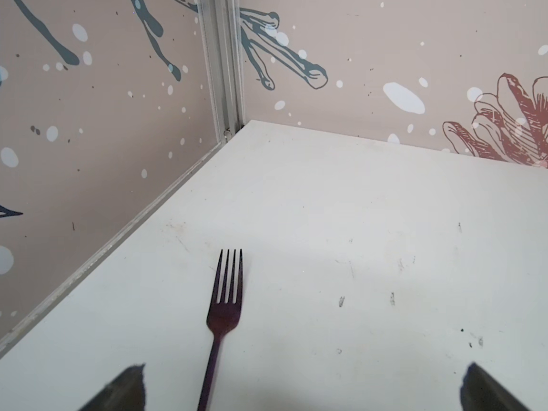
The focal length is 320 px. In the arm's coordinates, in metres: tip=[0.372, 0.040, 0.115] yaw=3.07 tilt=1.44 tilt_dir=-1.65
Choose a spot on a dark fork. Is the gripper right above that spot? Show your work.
Dark fork: at (223, 303)
Spot straight below the gripper: below the image
Error right in the image ≈ -0.059 m
Error up in the image ≈ 0.109 m
Image right, in the arm's axes = (cos(yaw), sin(yaw)) = (cos(3.07), sin(3.07)) = (-0.997, 0.072)
Image up, in the arm's axes = (-sin(yaw), cos(yaw)) = (-0.072, -0.997)
Move = error right × image right + error up × image up = -0.059 × (-0.997, 0.072) + 0.109 × (-0.072, -0.997) = (0.051, -0.113) m
New position = tip + move = (0.372, 0.040) + (0.051, -0.113) = (0.423, -0.073) m
Distance to move = √(0.051² + (-0.113)²) = 0.124 m
Lined up (within 0.02 m)? 0.124 ≥ 0.02, so no
